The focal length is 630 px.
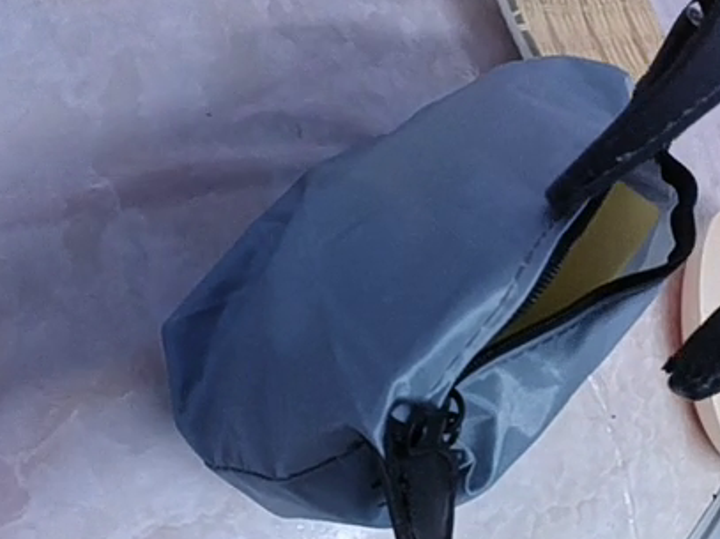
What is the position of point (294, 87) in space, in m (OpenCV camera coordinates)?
(-0.026, -0.072, 0.241)

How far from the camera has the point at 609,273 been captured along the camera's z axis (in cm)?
12.1

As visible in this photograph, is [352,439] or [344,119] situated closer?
[352,439]

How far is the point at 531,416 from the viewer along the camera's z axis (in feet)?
0.393

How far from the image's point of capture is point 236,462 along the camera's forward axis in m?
0.128

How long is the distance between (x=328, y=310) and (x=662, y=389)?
1.009 feet

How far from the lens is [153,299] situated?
0.632 ft

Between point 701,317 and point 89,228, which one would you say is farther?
point 701,317

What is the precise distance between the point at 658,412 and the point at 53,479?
0.325 metres

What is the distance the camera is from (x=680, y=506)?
33.9 centimetres

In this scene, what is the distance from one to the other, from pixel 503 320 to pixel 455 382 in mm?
15

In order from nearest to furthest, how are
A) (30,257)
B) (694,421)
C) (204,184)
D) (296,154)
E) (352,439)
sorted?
(352,439), (30,257), (204,184), (296,154), (694,421)

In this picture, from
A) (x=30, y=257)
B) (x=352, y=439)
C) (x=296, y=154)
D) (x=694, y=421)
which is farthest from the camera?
(x=694, y=421)

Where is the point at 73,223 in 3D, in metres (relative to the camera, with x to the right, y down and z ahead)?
(-0.090, -0.014, 0.183)

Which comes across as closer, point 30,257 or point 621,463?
point 30,257

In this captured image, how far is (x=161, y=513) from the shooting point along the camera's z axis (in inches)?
7.03

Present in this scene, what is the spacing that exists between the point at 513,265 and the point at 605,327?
3.4 centimetres

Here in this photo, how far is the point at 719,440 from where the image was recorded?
348 mm

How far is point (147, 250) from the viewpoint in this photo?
0.195 metres

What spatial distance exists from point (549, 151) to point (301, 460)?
0.077 metres

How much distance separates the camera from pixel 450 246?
109mm

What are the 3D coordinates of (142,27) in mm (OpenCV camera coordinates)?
(-80, -88, 208)

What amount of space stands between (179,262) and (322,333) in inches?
4.12
